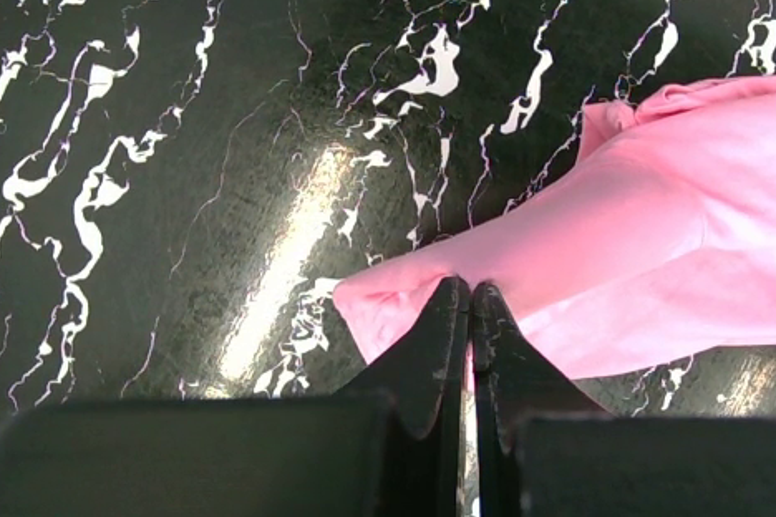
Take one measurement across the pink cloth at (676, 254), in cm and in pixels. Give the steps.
Real size ≈ 14.7 cm
Endpoints: (662, 90), (686, 354)
Apparent size = √((686 − 662)² + (354 − 90)²) = 265 px
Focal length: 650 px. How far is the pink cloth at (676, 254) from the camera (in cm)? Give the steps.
Distance = focal length × real size ÷ apparent size = 650 × 14.7 ÷ 265 = 36.1 cm
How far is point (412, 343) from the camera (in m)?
0.104
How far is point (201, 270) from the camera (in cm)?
36.6
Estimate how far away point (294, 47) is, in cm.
35.9
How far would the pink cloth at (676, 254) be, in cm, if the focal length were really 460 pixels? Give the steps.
Distance = focal length × real size ÷ apparent size = 460 × 14.7 ÷ 265 = 25.5 cm
